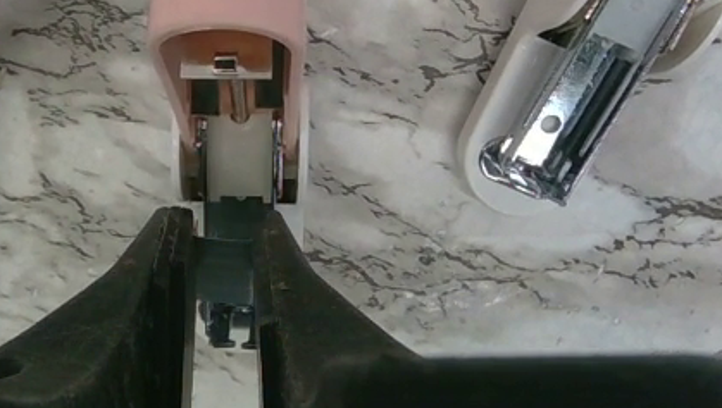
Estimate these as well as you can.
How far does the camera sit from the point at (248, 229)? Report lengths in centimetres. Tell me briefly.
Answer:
15.5 cm from the camera.
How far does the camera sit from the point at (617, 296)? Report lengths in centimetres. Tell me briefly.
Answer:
19.2 cm from the camera.
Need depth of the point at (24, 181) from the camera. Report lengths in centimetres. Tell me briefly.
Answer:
16.6 cm, roughly.
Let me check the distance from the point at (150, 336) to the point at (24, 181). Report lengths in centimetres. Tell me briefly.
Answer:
About 9.9 cm, straight-line.
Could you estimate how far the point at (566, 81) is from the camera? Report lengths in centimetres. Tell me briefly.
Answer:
I'd estimate 15.7 cm.
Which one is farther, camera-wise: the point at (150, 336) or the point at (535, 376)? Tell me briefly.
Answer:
The point at (150, 336).
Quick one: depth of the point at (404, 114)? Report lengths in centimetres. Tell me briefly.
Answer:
Maybe 17.1 cm.
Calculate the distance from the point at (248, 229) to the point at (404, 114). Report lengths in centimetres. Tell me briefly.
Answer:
That's roughly 4.5 cm.
